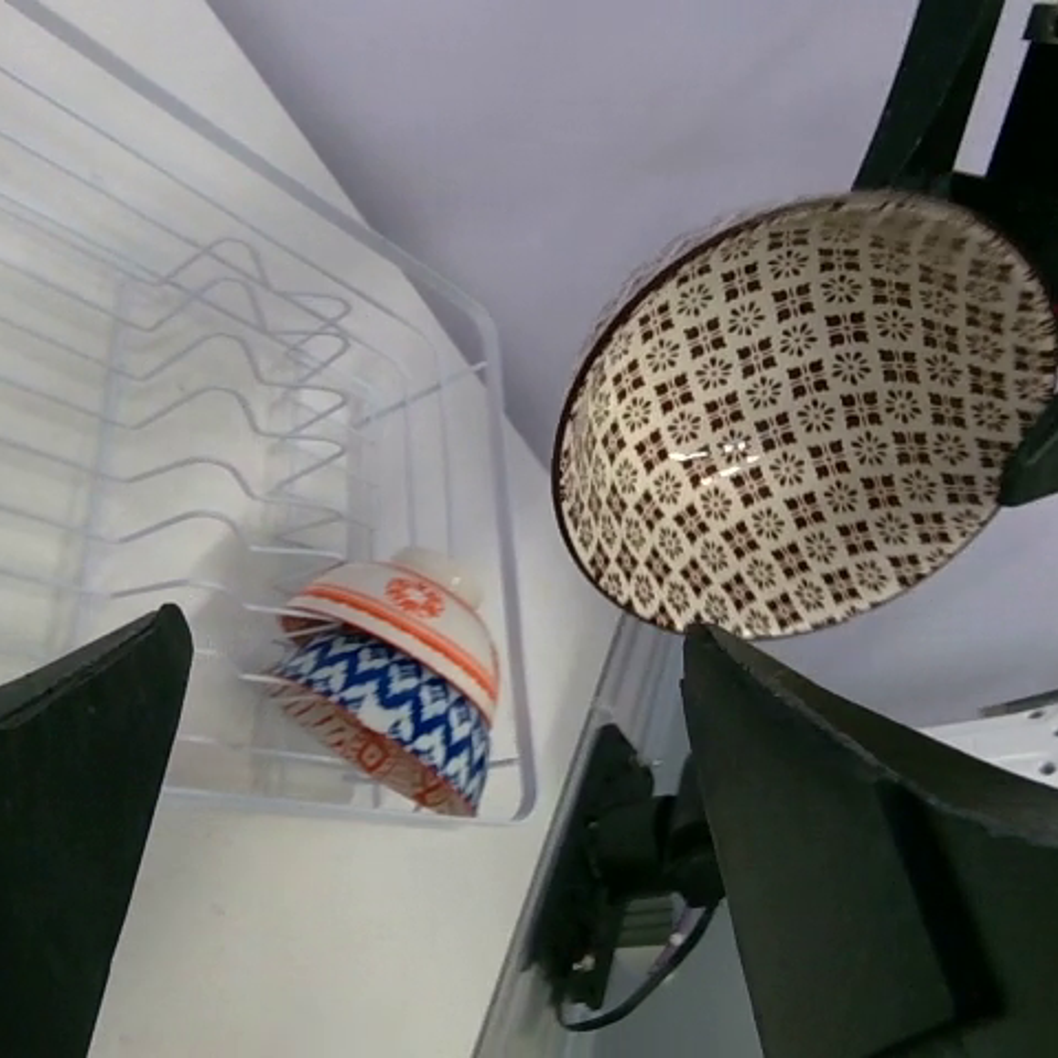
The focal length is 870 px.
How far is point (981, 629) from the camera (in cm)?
73.8
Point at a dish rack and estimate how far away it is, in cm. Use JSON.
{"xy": [98, 375], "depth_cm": 44.2}
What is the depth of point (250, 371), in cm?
52.5
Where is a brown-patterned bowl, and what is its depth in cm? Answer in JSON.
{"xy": [803, 402], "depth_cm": 23.6}
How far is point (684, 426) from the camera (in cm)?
24.2
